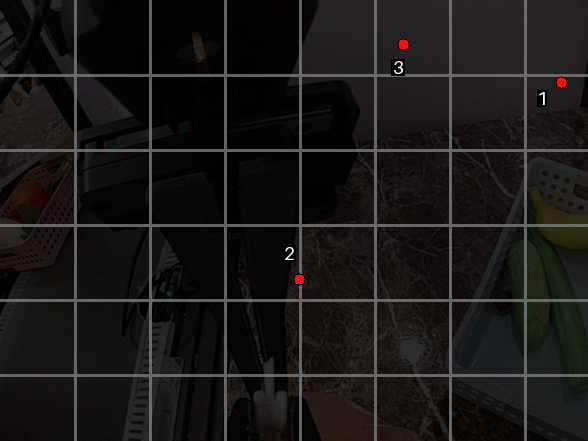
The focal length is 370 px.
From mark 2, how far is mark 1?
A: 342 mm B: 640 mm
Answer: B
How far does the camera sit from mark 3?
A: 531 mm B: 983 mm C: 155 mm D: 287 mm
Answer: A
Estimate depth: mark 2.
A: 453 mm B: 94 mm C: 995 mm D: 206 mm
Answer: A
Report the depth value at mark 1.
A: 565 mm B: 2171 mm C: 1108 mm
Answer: A
